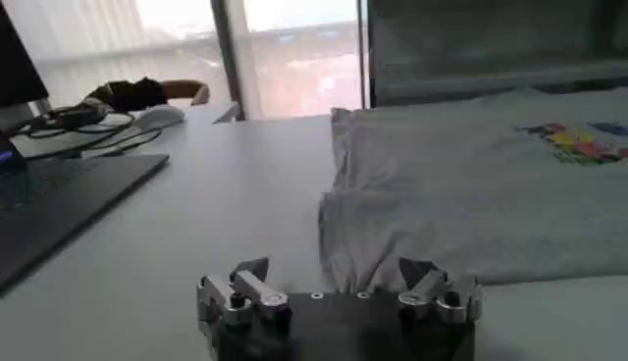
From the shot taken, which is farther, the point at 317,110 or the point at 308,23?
the point at 317,110

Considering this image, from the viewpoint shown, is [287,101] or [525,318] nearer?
[525,318]

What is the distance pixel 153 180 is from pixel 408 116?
1.345ft

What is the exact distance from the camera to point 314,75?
5.569ft

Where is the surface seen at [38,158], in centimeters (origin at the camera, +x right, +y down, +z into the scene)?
(-49.0, -4.6, 56.9)

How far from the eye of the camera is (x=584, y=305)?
18.7 cm

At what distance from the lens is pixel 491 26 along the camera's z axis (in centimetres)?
133.4

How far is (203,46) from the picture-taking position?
1728mm

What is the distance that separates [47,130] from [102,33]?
1422 mm

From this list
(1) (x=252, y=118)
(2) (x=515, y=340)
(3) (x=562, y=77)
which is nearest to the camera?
(2) (x=515, y=340)

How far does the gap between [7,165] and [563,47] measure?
1.816 m

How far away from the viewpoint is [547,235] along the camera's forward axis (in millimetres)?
242

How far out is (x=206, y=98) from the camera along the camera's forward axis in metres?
1.456

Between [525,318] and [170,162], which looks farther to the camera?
[170,162]

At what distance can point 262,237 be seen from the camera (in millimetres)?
280

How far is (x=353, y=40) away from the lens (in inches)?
62.65

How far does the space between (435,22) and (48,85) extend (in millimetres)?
2175

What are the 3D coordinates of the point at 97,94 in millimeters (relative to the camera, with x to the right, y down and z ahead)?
(-1003, -415, 1481)

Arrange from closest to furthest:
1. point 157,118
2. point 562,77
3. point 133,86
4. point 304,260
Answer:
1. point 304,260
2. point 157,118
3. point 562,77
4. point 133,86

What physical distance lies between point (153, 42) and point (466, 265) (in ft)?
6.547

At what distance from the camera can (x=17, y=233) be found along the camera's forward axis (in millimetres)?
312

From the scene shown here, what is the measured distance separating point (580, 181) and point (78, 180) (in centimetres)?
57.9

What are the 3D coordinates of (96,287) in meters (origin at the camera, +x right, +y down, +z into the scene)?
(-0.166, 0.079, 0.244)
